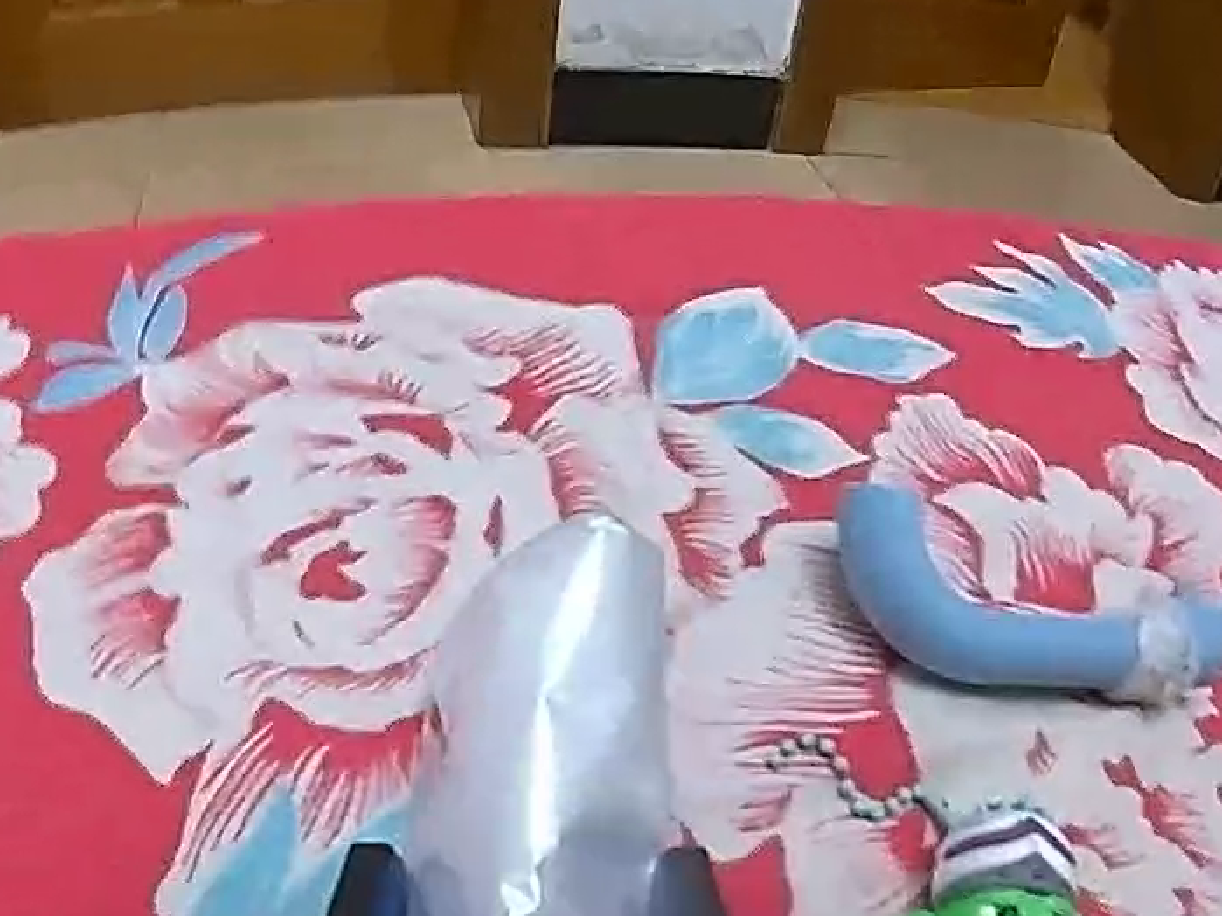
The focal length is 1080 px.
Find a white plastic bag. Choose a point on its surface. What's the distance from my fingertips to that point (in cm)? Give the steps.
Where the fingertips would meet: at (538, 882), depth ≈ 13.1 cm
White plastic bag: at (537, 831), depth ≈ 10.8 cm
Ahead = object depth - fingertip depth = 10.8 - 13.1 = -2.3 cm
Right of the fingertips ≈ 0.0 cm
Down from the fingertips ≈ -1.1 cm
Straight-line distance = √(ahead² + right² + down²) = √((-2.3)² + 0.0² + (-1.1)²) = 2.5 cm
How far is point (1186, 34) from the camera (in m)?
1.56
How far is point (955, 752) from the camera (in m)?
0.16
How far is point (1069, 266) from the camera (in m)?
0.27
